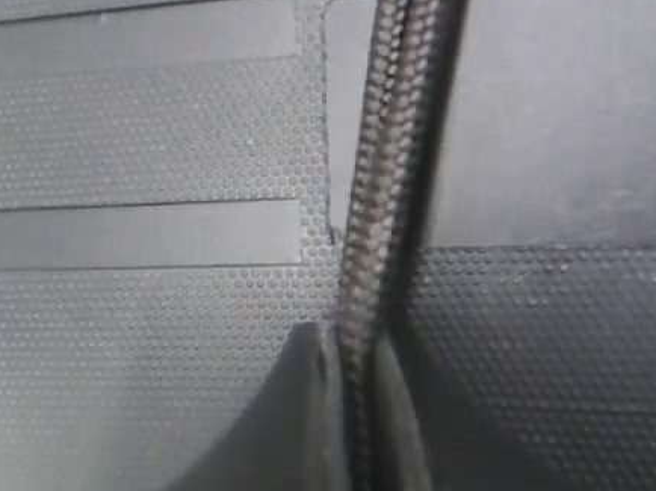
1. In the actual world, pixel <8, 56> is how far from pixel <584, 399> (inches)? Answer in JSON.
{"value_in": 4.8}
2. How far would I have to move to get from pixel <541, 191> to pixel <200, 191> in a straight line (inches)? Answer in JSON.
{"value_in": 2.3}
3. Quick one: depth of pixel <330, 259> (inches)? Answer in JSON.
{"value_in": 5.0}
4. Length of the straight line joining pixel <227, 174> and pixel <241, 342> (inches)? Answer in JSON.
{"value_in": 1.2}
